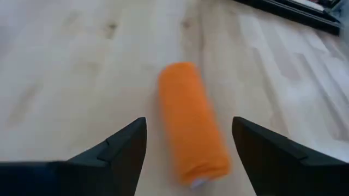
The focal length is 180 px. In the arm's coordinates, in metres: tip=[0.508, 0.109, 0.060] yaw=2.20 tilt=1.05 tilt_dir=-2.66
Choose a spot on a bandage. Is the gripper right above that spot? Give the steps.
Bandage: at (192, 122)
Going straight down, the gripper lands at: (175, 148)
Offset right in the picture ≈ 0.011 m
Offset up in the picture ≈ 0.018 m
Picture right, in the arm's axes = (cos(yaw), sin(yaw)) = (cos(2.20), sin(2.20)) = (-0.589, 0.808)
Picture up, in the arm's axes = (-sin(yaw), cos(yaw)) = (-0.808, -0.589)
Move = offset right × picture right + offset up × picture up = 0.011 × (-0.589, 0.808) + 0.018 × (-0.808, -0.589) = (-0.021, -0.002) m
Target = tip + move = (0.508, 0.109) + (-0.021, -0.002) = (0.487, 0.107) m
Length of the move = √((-0.021)² + (-0.002)²) = 0.021 m
Lined up (within 0.02 m)? 0.021 ≥ 0.02, so no
